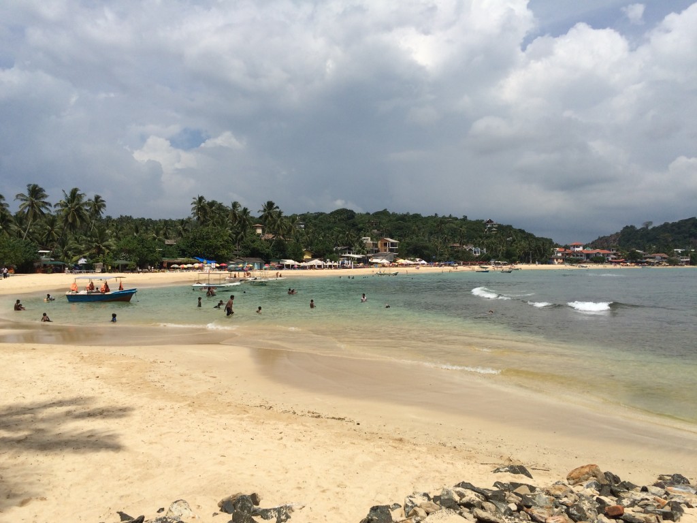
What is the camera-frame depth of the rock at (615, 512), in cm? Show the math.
Edges: (604, 511), (624, 511)
True size across the line of sight ~ 21.5 cm
Size in pixels = 624 - 604 = 20 px
Focal length ~ 420 px
Distance from the camera = focal length * true size / size in pixels = 420 * 21.5 / 20 = 451.5 cm
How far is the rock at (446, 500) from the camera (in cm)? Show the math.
Edges: (433, 499), (458, 499)
True size across the line of sight ~ 28.8 cm
Size in pixels = 458 - 433 = 25 px
Distance from the camera = focal length * true size / size in pixels = 420 * 28.8 / 25 = 483.8 cm
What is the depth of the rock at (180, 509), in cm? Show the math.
Edges: (168, 507), (198, 517)
True size across the line of sight ~ 34.8 cm
Size in pixels = sqrt((198 - 168)**2 + (517 - 507)**2) = 32 px
Distance from the camera = focal length * true size / size in pixels = 420 * 34.8 / 32 = 456.7 cm
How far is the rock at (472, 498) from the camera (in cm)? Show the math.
Edges: (458, 501), (484, 501)
True size across the line of sight ~ 29.1 cm
Size in pixels = 484 - 458 = 26 px
Distance from the camera = focal length * true size / size in pixels = 420 * 29.1 / 26 = 470.1 cm
